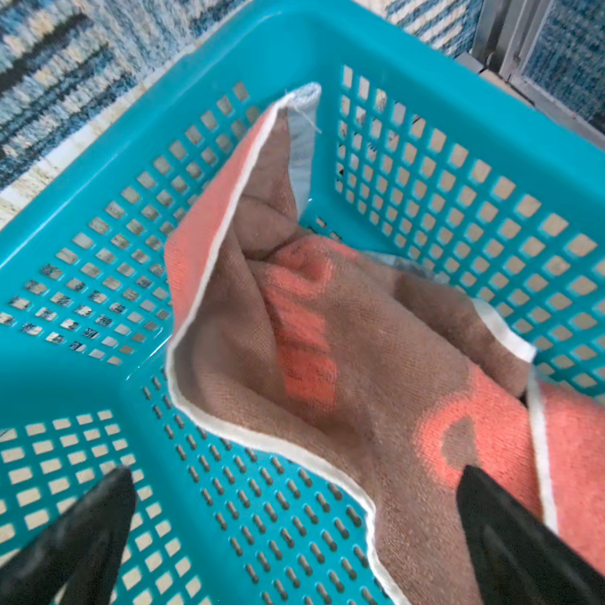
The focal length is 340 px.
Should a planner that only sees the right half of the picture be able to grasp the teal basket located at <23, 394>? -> No.
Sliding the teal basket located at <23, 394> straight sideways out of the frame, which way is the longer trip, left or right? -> Right.
